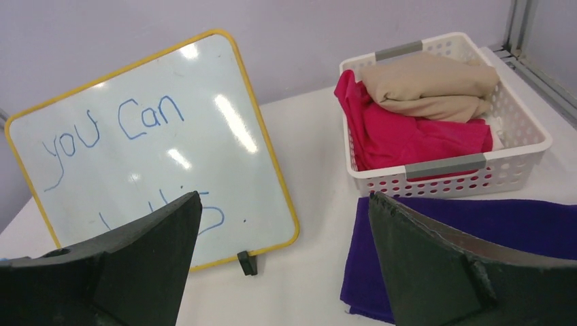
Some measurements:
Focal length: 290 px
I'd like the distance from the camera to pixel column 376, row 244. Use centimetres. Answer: 13.7 centimetres.
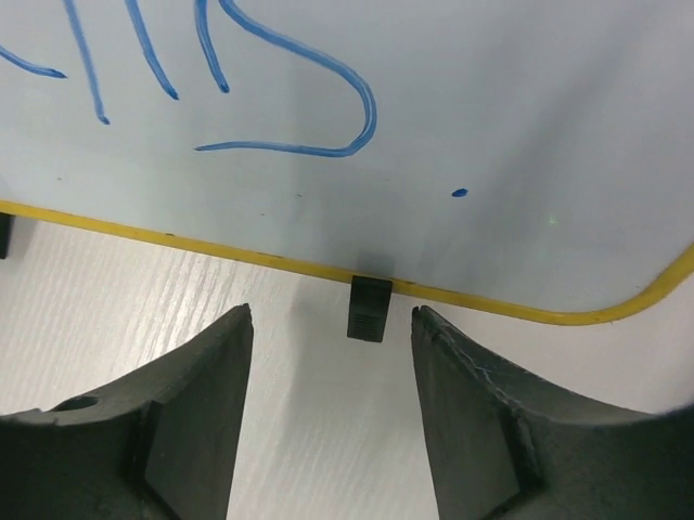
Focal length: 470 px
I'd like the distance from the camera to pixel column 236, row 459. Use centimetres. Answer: 18.0 centimetres.
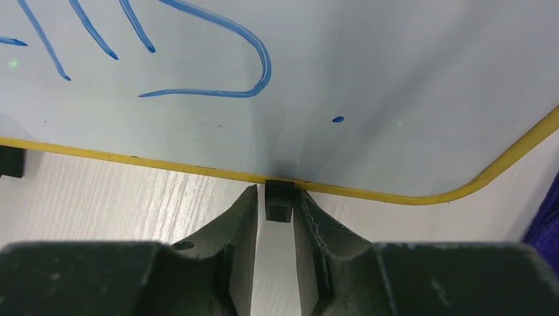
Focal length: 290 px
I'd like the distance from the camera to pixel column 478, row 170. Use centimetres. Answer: 10.8 centimetres.
